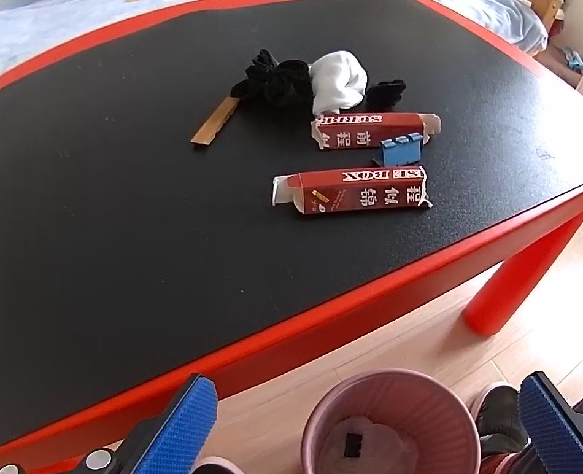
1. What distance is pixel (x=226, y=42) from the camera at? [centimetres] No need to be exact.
37 cm
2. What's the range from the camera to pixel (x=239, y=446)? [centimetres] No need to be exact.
54 cm
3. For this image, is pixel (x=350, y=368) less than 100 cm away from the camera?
yes
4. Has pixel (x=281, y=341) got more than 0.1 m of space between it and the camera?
yes
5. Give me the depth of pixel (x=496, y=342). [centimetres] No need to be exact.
63 cm
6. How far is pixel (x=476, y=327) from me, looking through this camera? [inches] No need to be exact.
25 in
